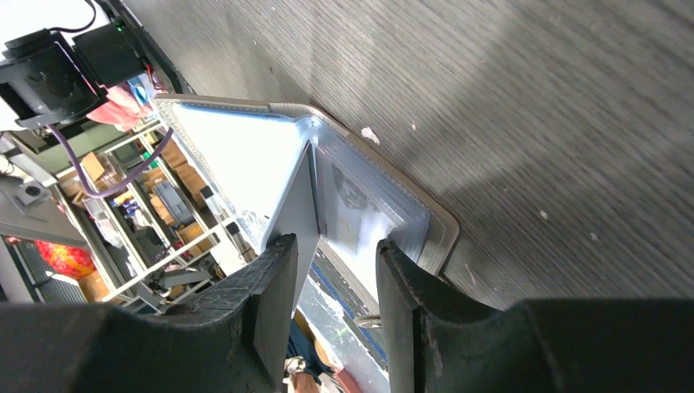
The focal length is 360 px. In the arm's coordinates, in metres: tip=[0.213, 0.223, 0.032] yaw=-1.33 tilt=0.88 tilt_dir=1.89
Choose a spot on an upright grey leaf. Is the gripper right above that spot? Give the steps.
Upright grey leaf: pixel (301, 213)
Spot straight below the gripper: (365, 222)
Gap right in the image: about -0.027 m
Gap up in the image: about -0.010 m (as if seen from straight overhead; perspective puts the point's pixel above the landing spot)
Image right, in the arm's axes = (cos(yaw), sin(yaw)) = (cos(-1.33), sin(-1.33)) = (0.238, -0.971)
Image up, in the arm's axes = (-sin(yaw), cos(yaw)) = (0.971, 0.238)
Move = gap right * image right + gap up * image up = -0.027 * (0.238, -0.971) + (-0.010) * (0.971, 0.238) = (-0.016, 0.024) m
Goal = tip + move = (0.213, 0.223) + (-0.016, 0.024) = (0.197, 0.247) m
Length of the move = sqrt((-0.016)^2 + 0.024^2) = 0.029 m
Lined up (within 0.02 m)? 0.029 >= 0.02, so no
